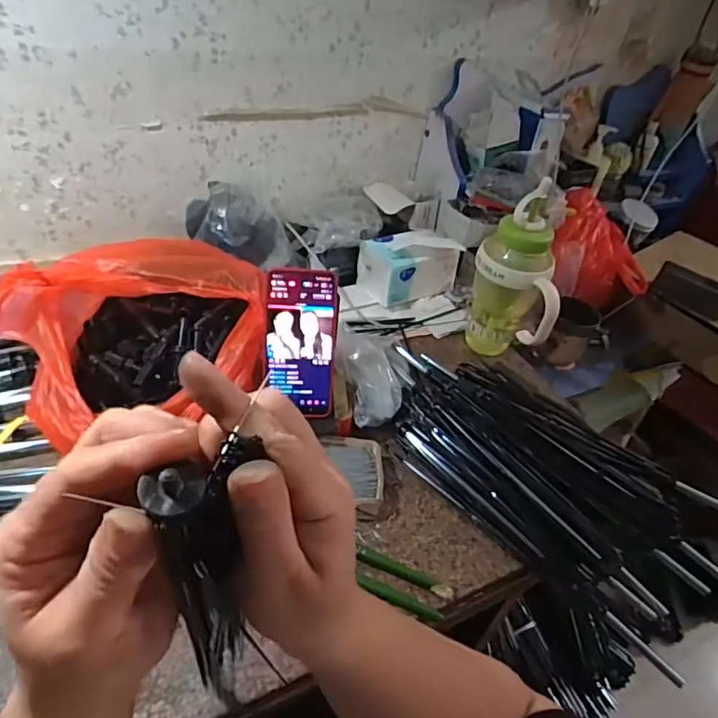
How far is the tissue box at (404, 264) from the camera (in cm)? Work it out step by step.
Edges: (357, 273), (465, 250)
True size across the view: about 18.0 cm
Apparent size = sqrt((465 - 357)^2 + (273 - 250)^2) = 110 px
Focal length: about 520 px
Depth = focal length * true size / apparent size = 520 * 18.0 / 110 = 85.1 cm
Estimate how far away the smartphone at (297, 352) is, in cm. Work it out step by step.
Edges: (309, 269), (306, 417)
True size across the view: about 16.4 cm
Apparent size = sqrt((309 - 306)^2 + (417 - 269)^2) = 148 px
Depth = focal length * true size / apparent size = 520 * 16.4 / 148 = 57.6 cm
